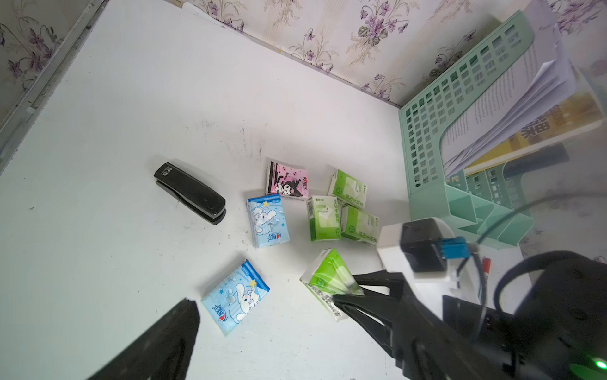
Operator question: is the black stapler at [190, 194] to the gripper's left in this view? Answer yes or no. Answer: yes
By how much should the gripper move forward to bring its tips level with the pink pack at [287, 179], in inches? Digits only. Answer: 10.7
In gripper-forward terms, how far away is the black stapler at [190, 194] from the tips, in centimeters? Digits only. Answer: 19.2
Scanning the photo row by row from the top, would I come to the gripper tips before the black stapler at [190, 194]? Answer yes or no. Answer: no
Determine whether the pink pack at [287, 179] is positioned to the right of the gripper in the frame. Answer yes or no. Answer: no
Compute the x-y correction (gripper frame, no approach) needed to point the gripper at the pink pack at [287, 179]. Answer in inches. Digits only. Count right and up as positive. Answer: (-0.9, -2.7)
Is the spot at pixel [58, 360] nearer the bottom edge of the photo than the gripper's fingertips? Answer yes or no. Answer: yes
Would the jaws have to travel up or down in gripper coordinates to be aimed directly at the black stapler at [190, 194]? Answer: down
